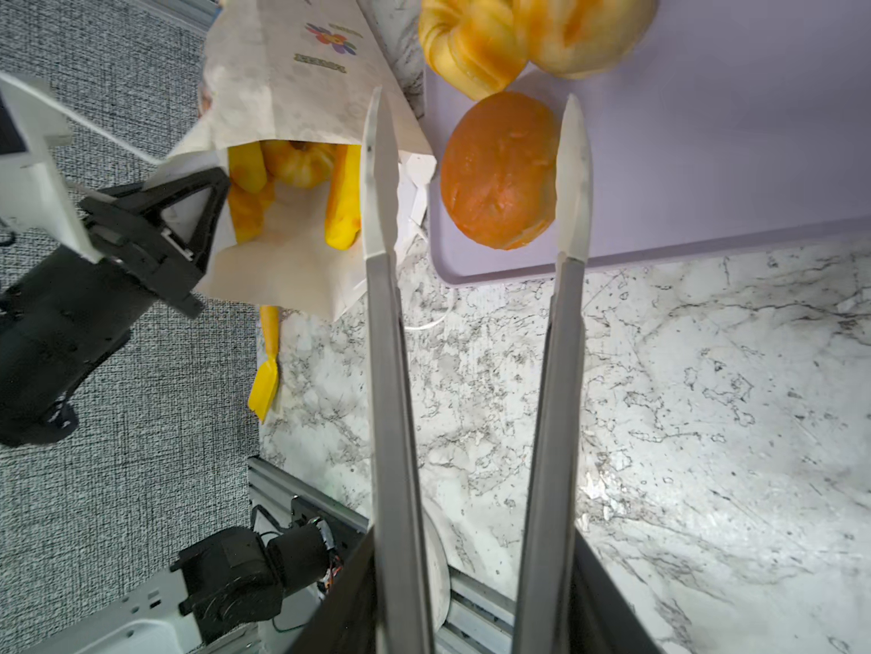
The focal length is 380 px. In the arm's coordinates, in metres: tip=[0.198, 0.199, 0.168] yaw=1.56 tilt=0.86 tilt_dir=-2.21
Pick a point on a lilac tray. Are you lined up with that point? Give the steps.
Lilac tray: at (784, 122)
Where the gripper would land if it went straight down: (673, 425)
Error right in the image ~ 0.048 m
Error up in the image ~ 0.140 m
Image right, in the arm's axes = (cos(yaw), sin(yaw)) = (cos(1.56), sin(1.56)) = (0.011, 1.000)
Image up, in the arm's axes = (-sin(yaw), cos(yaw)) = (-1.000, 0.011)
Move = error right * image right + error up * image up = 0.048 * (0.011, 1.000) + 0.140 * (-1.000, 0.011) = (-0.139, 0.050) m
New position = tip + move = (0.198, 0.199) + (-0.139, 0.050) = (0.059, 0.249) m
Distance to move = sqrt((-0.139)**2 + 0.050**2) = 0.148 m
Lined up (within 0.02 m)? 0.148 >= 0.02, so no
